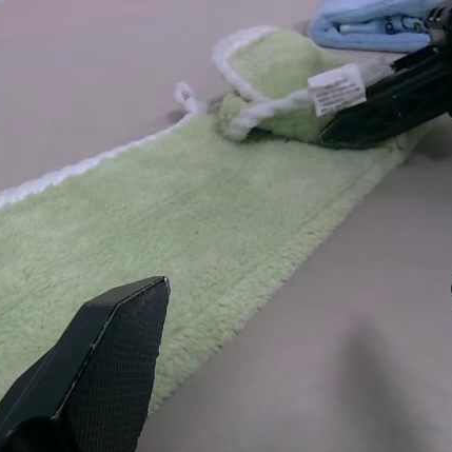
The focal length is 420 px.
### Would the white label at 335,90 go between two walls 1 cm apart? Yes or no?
no

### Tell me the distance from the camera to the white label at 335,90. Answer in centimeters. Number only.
20.3

